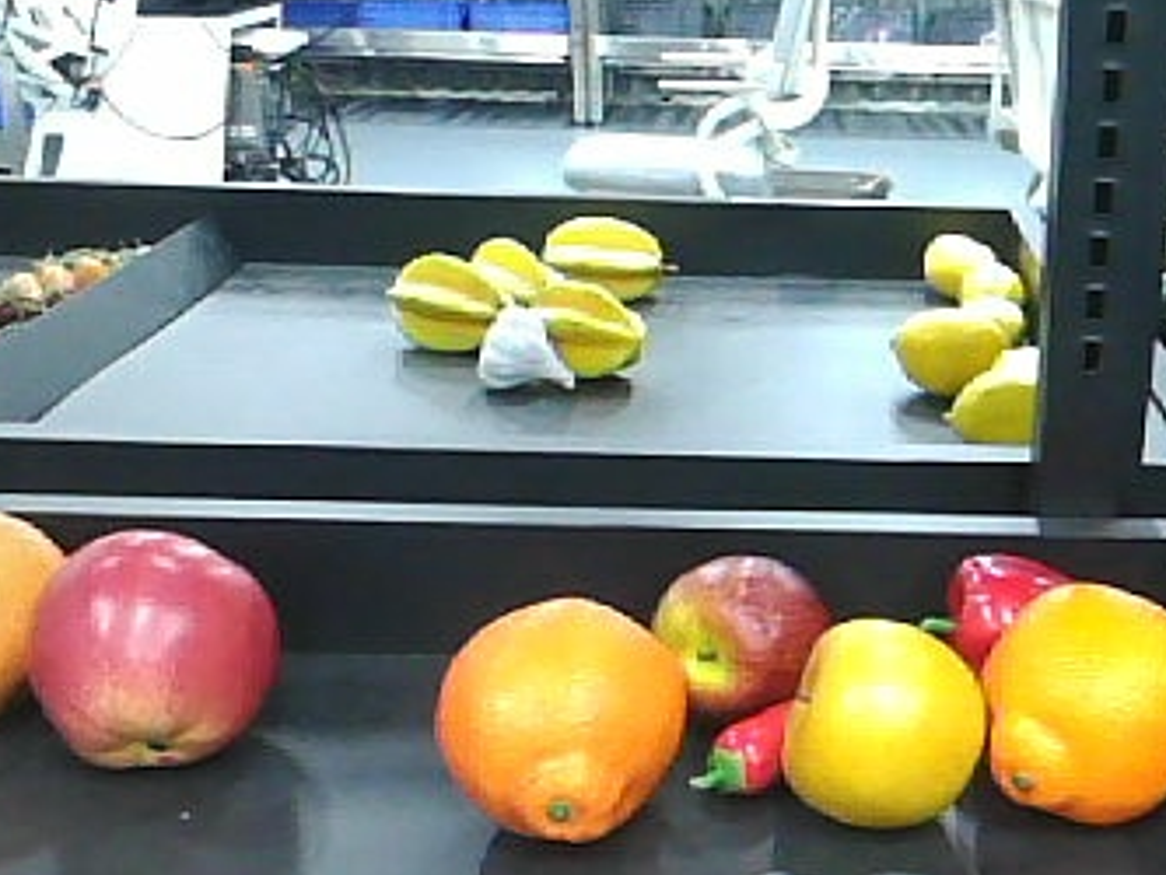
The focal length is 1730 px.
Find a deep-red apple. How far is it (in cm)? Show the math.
Pixel: (155, 656)
Edges: (154, 530), (154, 764)
Size in pixels = 764 - 530 = 234 px
Actual size ≈ 9.5 cm
Distance = focal length · actual size / size in pixels = 1730 · 9.5 / 234 = 70.2 cm
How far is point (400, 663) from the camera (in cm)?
82.8
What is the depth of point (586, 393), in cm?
123.1
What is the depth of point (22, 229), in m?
1.558
